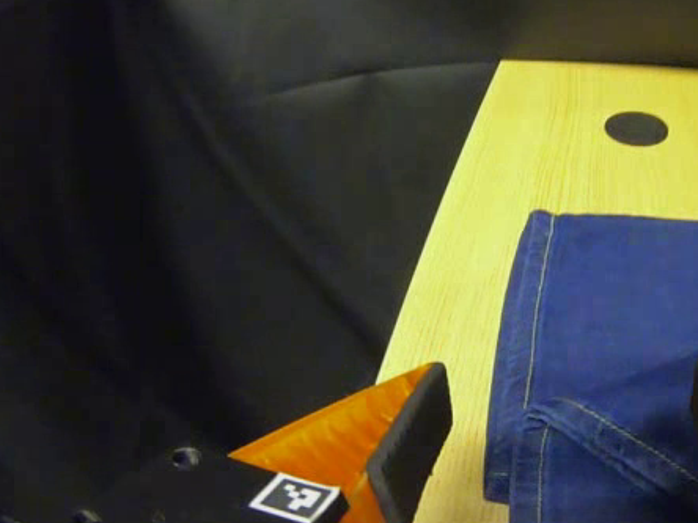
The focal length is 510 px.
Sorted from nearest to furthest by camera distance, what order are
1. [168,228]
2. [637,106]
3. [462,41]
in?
[637,106], [462,41], [168,228]

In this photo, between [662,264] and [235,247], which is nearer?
[662,264]

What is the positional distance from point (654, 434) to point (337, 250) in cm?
59.2

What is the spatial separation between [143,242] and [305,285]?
27.7 cm

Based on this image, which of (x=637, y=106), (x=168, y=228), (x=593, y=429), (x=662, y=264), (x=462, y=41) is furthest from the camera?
(x=168, y=228)

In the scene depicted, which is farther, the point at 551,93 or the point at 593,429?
the point at 551,93

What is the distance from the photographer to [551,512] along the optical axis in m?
0.166

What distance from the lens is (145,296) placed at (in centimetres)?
55.5

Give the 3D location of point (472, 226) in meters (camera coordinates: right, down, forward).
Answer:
(0.078, -0.025, 0.311)

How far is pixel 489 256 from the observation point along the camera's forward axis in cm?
28.8

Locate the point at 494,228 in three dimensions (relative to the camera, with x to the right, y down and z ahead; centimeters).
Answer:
(9.1, -2.3, 30.5)

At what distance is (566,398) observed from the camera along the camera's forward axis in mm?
200

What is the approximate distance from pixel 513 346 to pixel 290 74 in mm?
451

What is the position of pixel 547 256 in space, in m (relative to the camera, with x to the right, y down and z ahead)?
(0.110, -0.002, 0.264)

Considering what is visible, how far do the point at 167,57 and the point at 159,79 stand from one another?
2.9 centimetres

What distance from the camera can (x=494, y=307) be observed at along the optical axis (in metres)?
0.260

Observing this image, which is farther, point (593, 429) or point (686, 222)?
point (686, 222)

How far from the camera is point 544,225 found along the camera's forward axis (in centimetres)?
28.4

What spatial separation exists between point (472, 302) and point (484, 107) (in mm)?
245

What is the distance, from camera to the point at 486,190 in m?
0.335

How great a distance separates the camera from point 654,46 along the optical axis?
1.243ft

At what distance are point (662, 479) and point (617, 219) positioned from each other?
18.2 centimetres

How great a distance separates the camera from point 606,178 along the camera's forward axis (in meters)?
0.311
